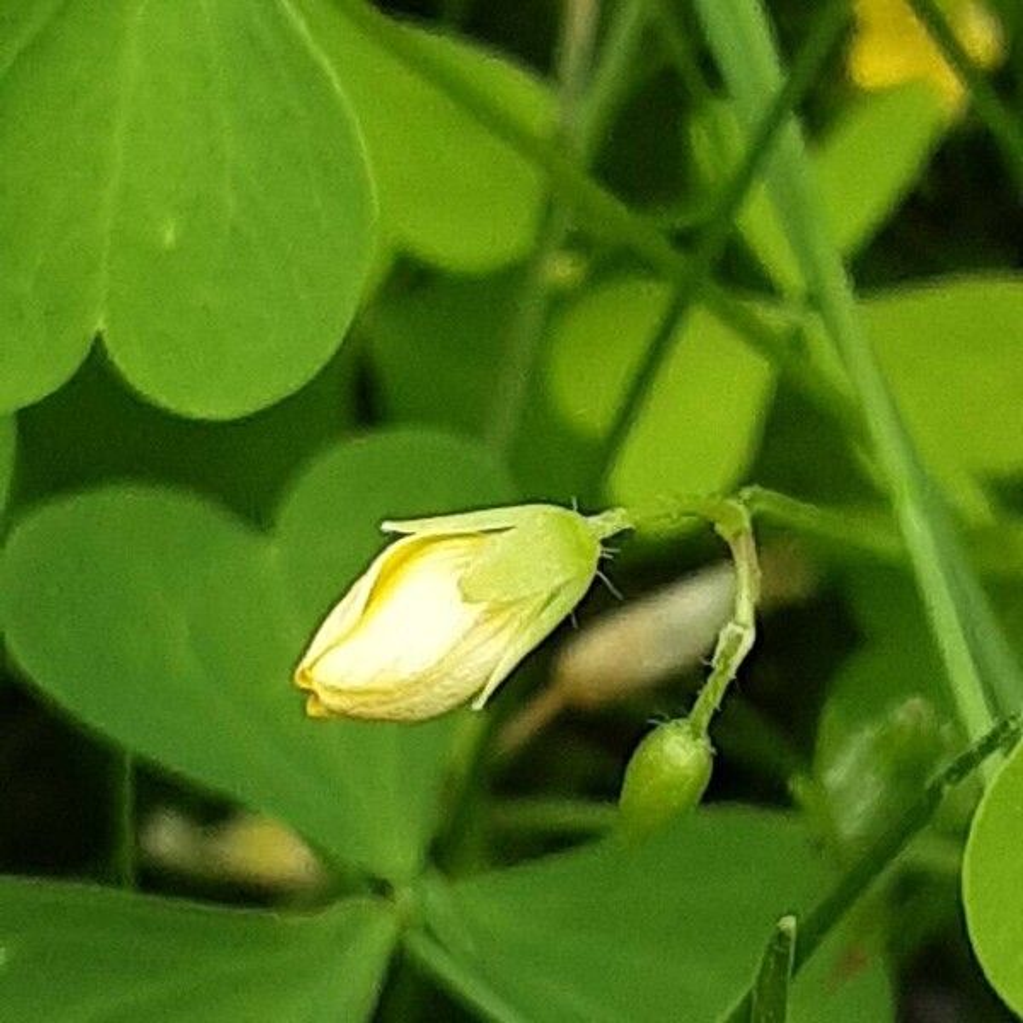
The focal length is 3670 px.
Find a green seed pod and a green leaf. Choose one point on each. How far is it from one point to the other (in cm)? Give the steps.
Green seed pod: pixel (664, 778), depth ≈ 7.5 cm
Green leaf: pixel (645, 928), depth ≈ 8.8 cm
Difference in the image plane ≈ 0.5 cm
Depth difference = 8.8 − 7.5 = 1.3 cm
Distance = √(difference in the image plane² + depth difference²) = √(0.5² + 1.3²) = 1.4 cm
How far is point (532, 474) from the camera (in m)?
0.102
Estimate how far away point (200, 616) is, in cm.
8.9
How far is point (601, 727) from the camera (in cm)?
11.1
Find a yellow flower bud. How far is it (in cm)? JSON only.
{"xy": [452, 611], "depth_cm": 7.4}
